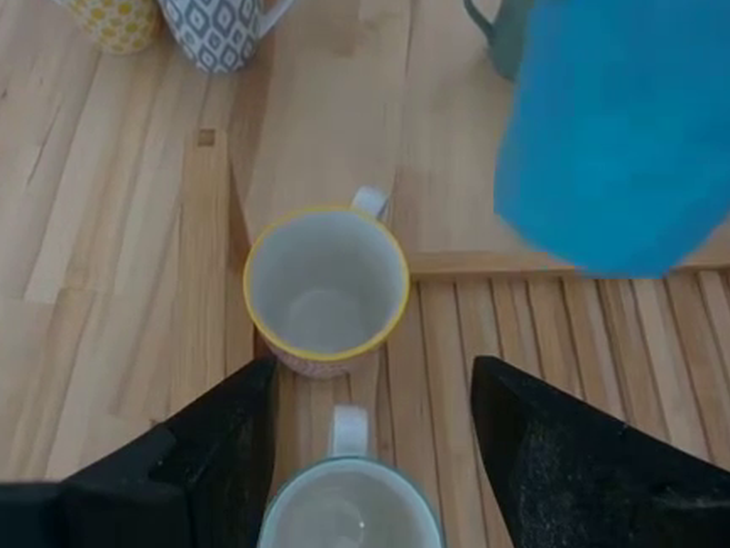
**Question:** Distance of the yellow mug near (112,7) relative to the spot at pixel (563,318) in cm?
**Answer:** ~41.0 centimeters

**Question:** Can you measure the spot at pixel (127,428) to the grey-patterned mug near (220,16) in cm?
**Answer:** ~29.6 centimeters

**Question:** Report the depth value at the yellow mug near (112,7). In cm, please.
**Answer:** ~40.7 centimeters

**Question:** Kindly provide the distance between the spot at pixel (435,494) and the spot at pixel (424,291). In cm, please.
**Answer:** ~14.0 centimeters

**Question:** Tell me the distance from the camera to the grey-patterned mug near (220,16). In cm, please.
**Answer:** ~39.5 centimeters

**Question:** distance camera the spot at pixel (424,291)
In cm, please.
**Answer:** ~40.5 centimeters

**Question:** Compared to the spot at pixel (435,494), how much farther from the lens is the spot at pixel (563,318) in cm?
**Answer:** ~5.6 centimeters

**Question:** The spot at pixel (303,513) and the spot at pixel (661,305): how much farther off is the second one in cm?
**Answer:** ~17.4 centimeters

